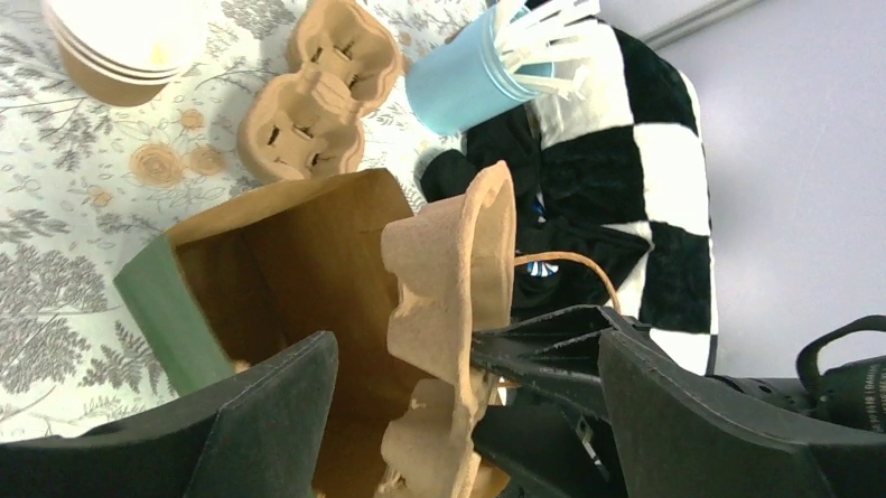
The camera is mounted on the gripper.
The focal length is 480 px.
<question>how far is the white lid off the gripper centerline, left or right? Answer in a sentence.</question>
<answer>Centering the tool tip on the white lid calls for a sideways translation of 223mm left.</answer>
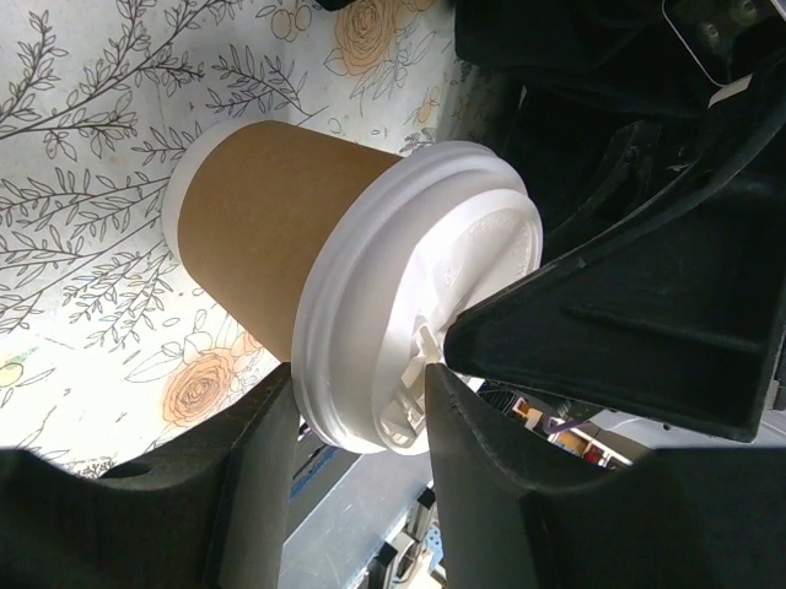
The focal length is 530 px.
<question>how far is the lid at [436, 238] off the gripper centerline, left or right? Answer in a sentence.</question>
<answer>Centering the tool tip on the lid at [436, 238] calls for a sideways translation of 17mm right.</answer>
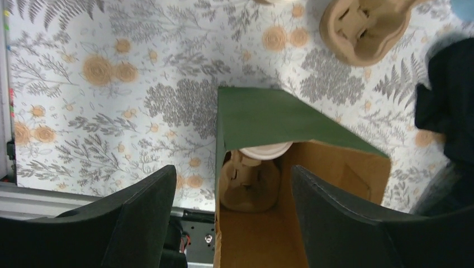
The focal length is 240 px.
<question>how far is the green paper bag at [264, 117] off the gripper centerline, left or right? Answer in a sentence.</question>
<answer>Centering the tool tip on the green paper bag calls for a sideways translation of 26mm right.</answer>
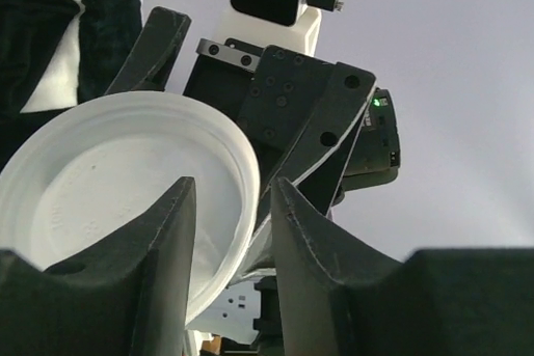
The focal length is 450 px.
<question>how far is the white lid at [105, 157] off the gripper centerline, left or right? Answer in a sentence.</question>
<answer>Centering the tool tip on the white lid at [105, 157] calls for a sideways translation of 50mm left.</answer>
